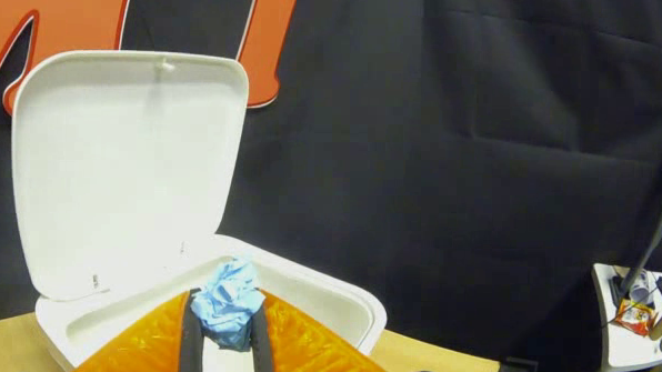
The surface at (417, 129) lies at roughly 91.5 cm from the camera.
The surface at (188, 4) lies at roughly 38.3 cm from the camera.
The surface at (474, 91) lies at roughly 82.5 cm from the camera.
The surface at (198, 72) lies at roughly 23.1 cm from the camera.
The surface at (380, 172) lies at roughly 92.6 cm from the camera.
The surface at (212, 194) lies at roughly 31.3 cm from the camera.
